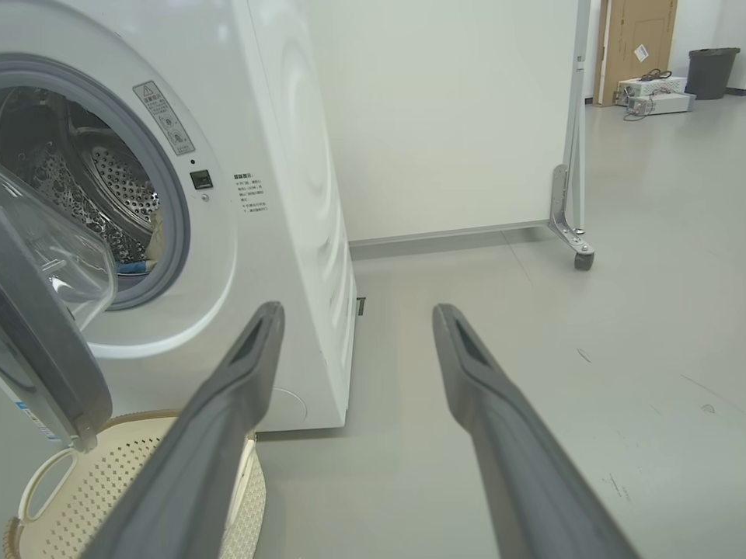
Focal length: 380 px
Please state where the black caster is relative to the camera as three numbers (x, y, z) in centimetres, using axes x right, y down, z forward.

(58.3, -4.8, 91.2)

